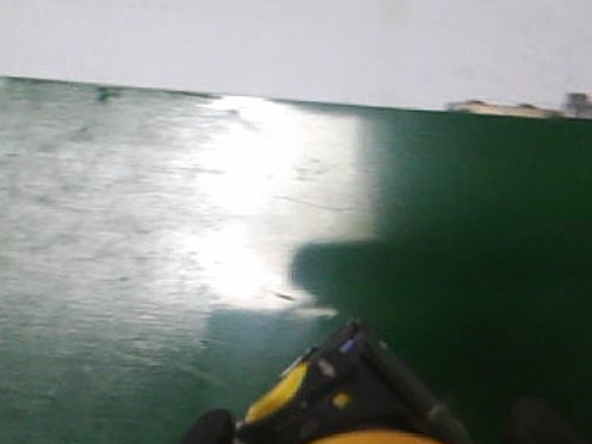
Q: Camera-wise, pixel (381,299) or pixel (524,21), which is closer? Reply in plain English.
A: Pixel (381,299).
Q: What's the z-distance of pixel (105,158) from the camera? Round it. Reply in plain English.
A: Maybe 25 centimetres.
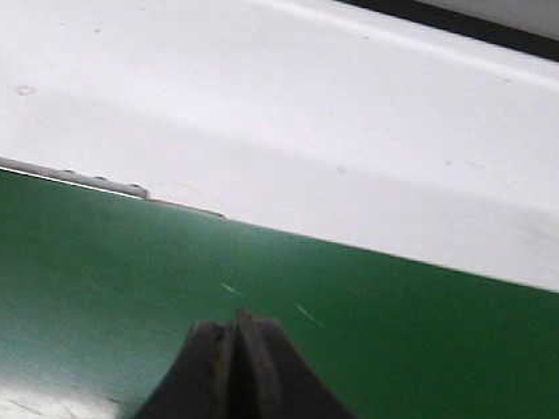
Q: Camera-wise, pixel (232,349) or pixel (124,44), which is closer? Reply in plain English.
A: Pixel (232,349).
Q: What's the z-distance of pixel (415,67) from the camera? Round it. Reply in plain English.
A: Maybe 42 centimetres.
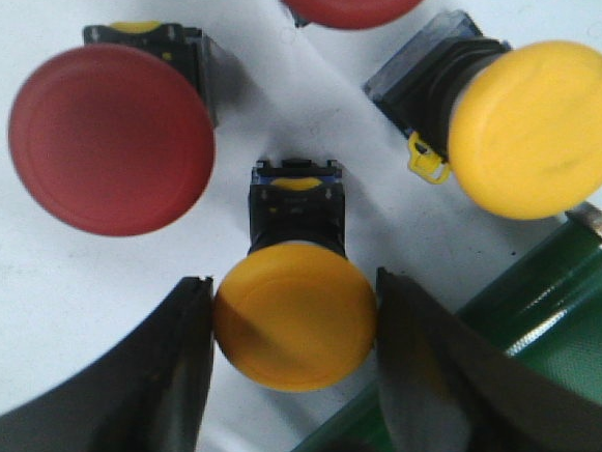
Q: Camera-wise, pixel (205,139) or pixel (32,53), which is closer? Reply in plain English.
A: Pixel (205,139).
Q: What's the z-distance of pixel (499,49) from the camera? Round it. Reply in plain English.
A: Maybe 13 centimetres.
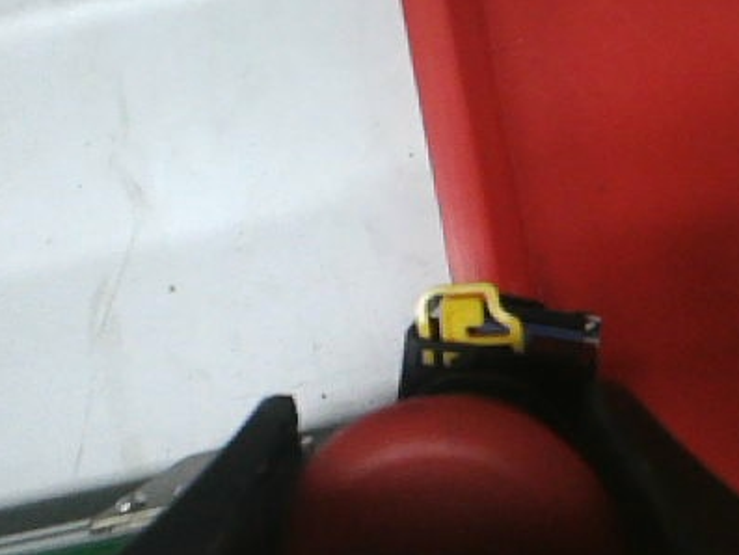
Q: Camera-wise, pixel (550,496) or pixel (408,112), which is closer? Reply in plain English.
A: Pixel (550,496).
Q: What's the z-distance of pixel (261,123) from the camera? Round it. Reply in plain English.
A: Maybe 30 centimetres.
